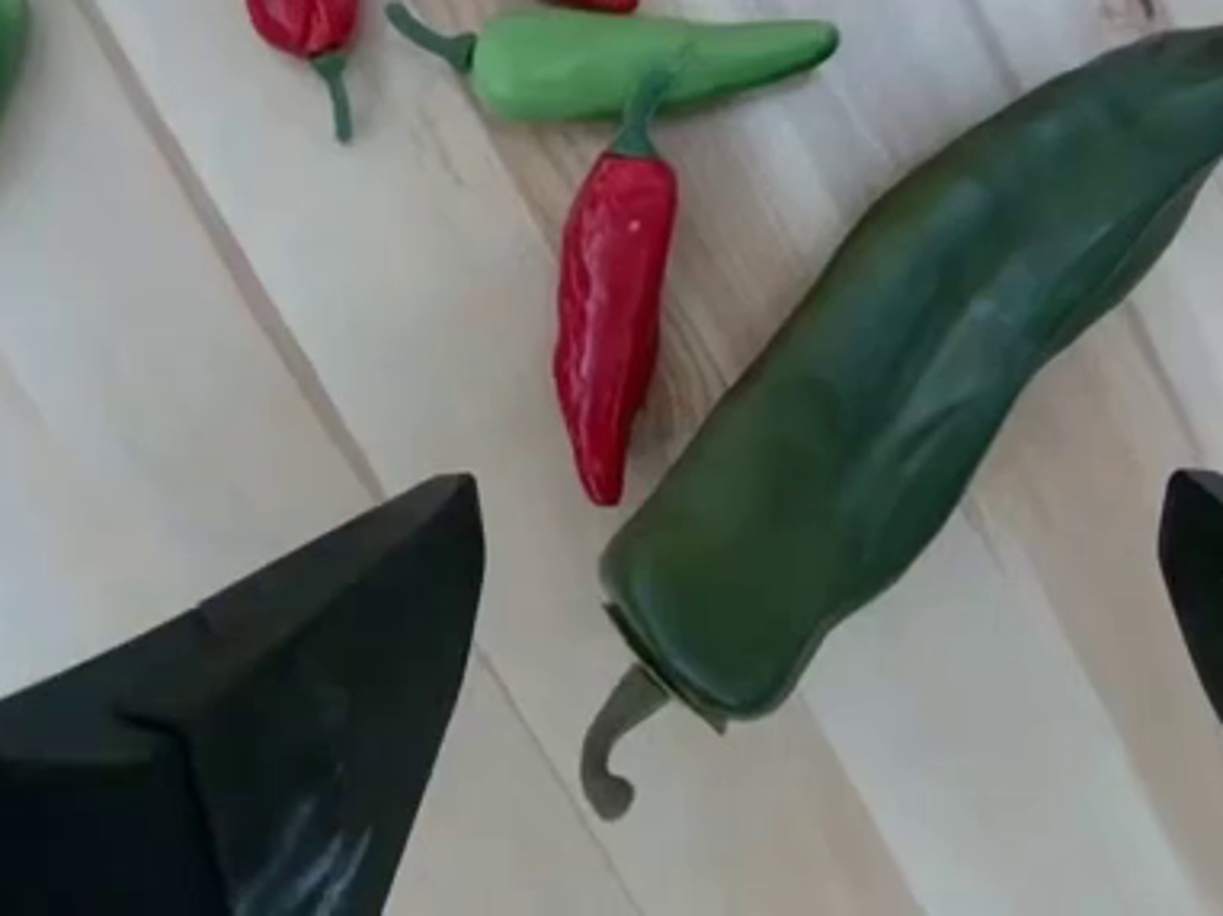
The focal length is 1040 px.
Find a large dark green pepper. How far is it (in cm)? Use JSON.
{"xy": [923, 366], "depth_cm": 14.3}
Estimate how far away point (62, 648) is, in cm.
17.5
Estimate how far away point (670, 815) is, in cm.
18.1
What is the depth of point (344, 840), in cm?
7.7
